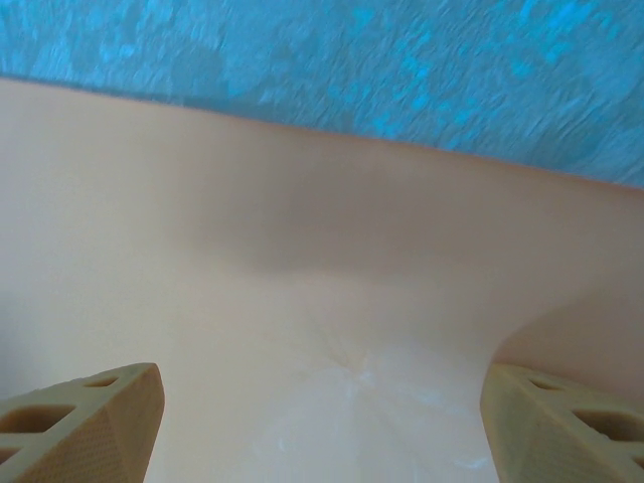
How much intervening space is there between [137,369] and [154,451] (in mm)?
98

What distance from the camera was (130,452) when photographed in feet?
0.267

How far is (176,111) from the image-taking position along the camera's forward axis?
0.129m

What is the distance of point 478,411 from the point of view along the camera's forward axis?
0.318 ft

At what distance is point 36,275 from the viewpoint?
18.4 cm

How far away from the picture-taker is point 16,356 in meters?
0.204

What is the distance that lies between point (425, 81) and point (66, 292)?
6.71 inches

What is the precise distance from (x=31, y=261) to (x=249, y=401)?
0.131m

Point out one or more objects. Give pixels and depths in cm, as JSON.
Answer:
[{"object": "paper", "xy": [302, 252], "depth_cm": 11.4}]

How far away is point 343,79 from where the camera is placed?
0.331ft

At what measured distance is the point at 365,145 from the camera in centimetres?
10.1

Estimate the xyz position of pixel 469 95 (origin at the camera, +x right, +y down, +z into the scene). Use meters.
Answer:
(0.033, -0.032, 0.088)

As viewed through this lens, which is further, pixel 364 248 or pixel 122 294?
pixel 122 294

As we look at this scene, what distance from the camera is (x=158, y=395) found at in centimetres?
9.4

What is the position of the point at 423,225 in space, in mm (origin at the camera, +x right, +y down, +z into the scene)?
(25, -3, 97)

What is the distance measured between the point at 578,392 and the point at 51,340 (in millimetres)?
209

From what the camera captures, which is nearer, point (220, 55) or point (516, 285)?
point (516, 285)

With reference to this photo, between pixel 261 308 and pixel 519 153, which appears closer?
pixel 519 153
